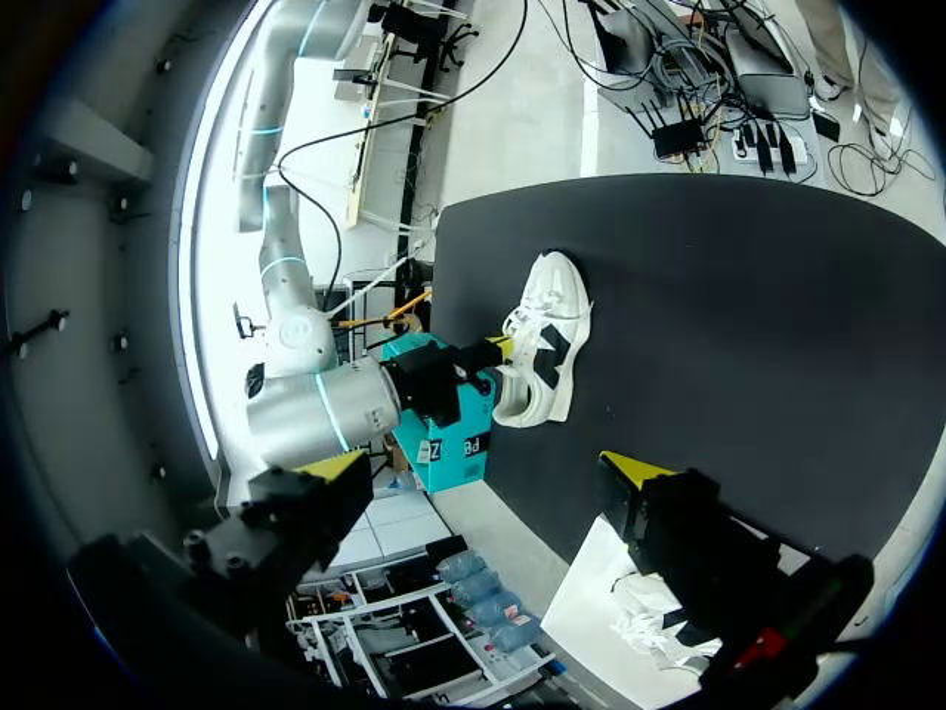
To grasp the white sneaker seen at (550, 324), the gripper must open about 4.7in.
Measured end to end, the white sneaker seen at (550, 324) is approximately 10.9in.
